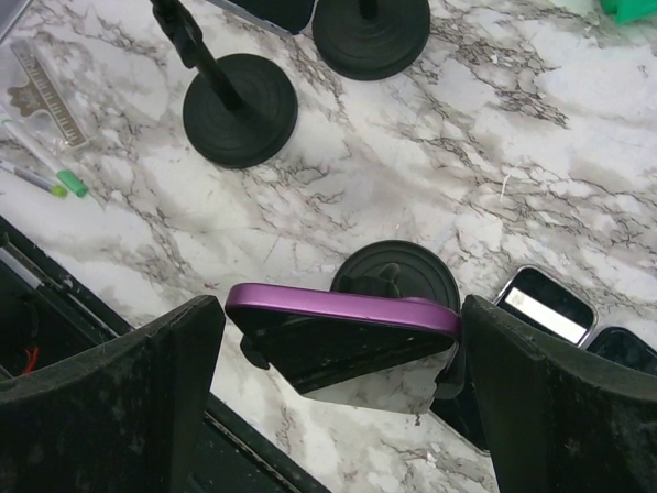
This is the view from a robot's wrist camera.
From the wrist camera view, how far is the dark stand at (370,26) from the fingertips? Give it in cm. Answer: 33.1cm
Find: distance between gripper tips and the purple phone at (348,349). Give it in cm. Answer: 1.6cm
